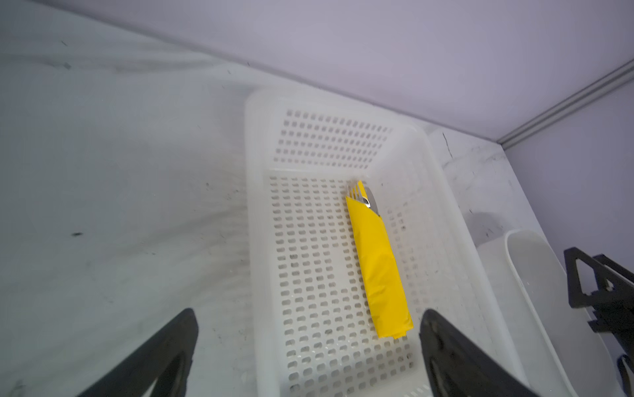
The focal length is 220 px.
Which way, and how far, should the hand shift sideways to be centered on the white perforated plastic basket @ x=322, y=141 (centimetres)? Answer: right: 1.9 cm
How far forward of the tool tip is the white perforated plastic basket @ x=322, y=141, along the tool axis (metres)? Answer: 0.247 m
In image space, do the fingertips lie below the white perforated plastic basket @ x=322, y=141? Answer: yes
